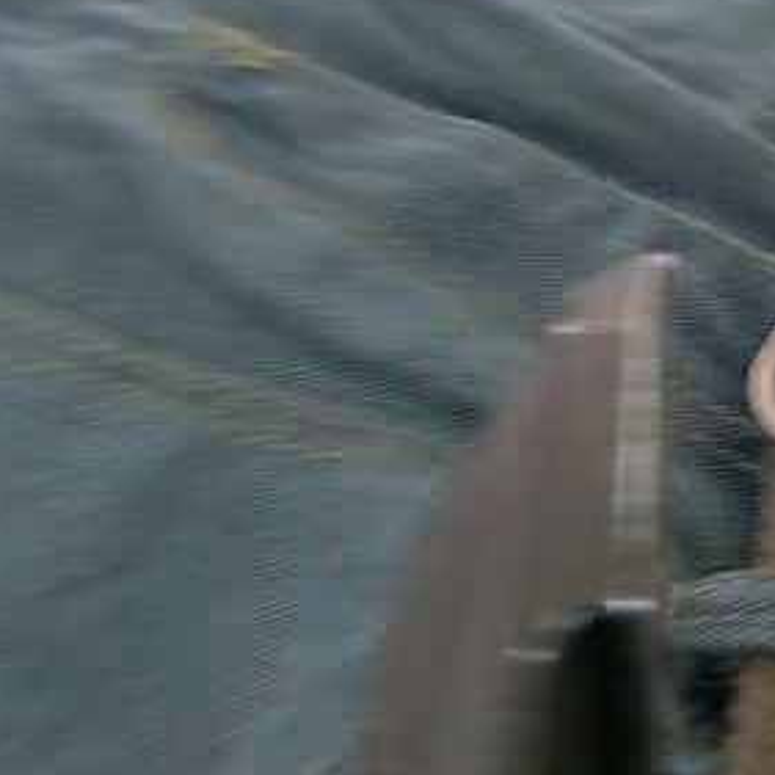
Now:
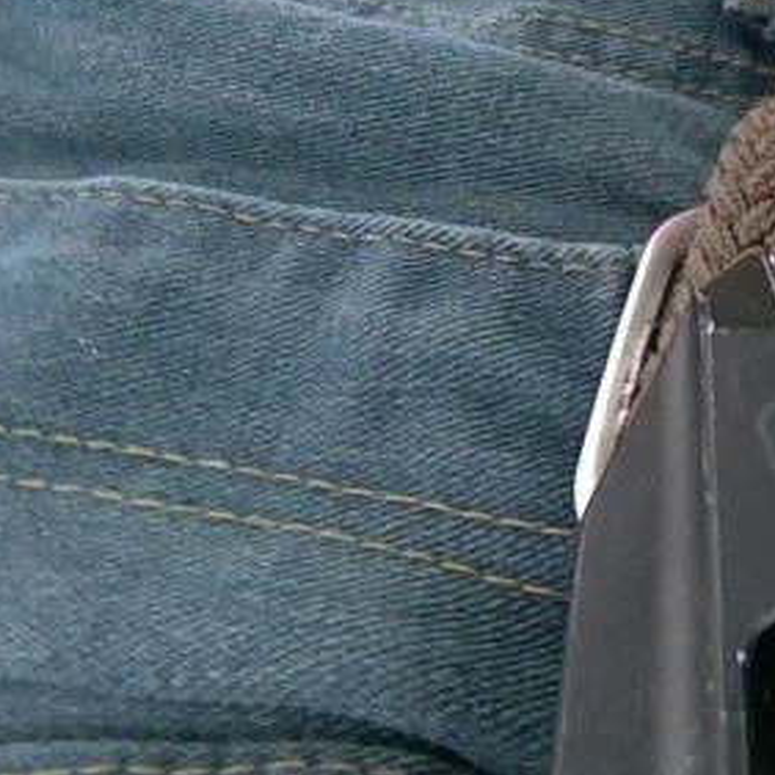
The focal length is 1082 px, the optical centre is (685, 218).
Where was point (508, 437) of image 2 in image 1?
[704, 343]
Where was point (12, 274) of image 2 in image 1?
[406, 154]
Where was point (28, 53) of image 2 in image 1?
[429, 36]
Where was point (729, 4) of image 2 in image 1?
out of view
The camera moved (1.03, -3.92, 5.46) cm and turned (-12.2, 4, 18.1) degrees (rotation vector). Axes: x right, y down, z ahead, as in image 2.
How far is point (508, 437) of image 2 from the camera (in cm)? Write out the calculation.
Same point in image 1: (704, 343)
Lens distortion: small
Without the rotation = (704, 343) rotated by (12.2, -4, -18.1) degrees = (631, 115)
Disparity in y = 115 - 437 = -322 px
Pixels from centre = 115 - 218 = -103 px
Depth = (focal length * move down - pixels from centre * move ahead) / disparity = (1082 * (-3.92) - (-103) * 5.46) / (-322) = (-4241.44 - (-562.38)) / (-322) = -3679.06 / (-322) = 11.4 cm
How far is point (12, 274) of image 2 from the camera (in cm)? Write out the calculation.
Same point in image 1: (406, 154)
Lens distortion: too large to triangulate
Estimated depth ~ 12.8 cm
